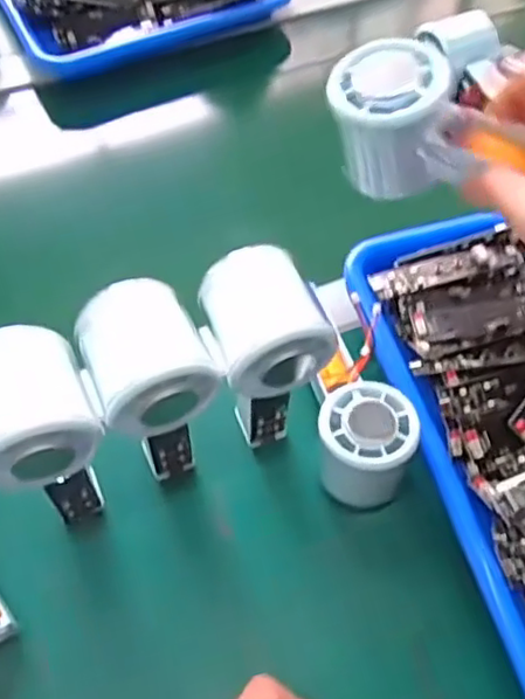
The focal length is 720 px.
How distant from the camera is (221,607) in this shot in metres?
0.425

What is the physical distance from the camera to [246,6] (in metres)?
0.668

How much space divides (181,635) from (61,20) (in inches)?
21.03

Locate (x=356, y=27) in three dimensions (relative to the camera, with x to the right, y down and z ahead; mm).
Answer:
(133, -457, 1030)

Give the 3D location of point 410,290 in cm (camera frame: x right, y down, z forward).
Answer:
(9.9, -3.9, 48.1)

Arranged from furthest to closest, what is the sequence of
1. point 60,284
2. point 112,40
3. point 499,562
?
point 60,284, point 112,40, point 499,562

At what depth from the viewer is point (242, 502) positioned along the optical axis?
0.452 meters

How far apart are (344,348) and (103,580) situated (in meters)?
0.205

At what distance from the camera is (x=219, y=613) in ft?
1.390

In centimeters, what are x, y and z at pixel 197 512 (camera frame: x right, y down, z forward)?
(-4.1, 10.2, 44.8)

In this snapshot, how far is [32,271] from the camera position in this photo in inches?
52.14

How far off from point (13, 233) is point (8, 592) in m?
0.983

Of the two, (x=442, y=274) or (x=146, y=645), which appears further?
(x=442, y=274)

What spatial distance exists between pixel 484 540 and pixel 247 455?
6.08 inches

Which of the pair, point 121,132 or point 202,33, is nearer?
point 202,33

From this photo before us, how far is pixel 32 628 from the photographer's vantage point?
1.358ft

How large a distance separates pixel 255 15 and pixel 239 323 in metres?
0.431

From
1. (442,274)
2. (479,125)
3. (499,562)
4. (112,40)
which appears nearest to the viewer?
(479,125)

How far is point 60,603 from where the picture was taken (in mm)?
420

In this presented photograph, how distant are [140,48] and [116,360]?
0.424m

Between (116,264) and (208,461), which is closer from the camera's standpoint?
(208,461)

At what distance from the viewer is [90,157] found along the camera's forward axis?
4.460ft

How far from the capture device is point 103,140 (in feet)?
4.402
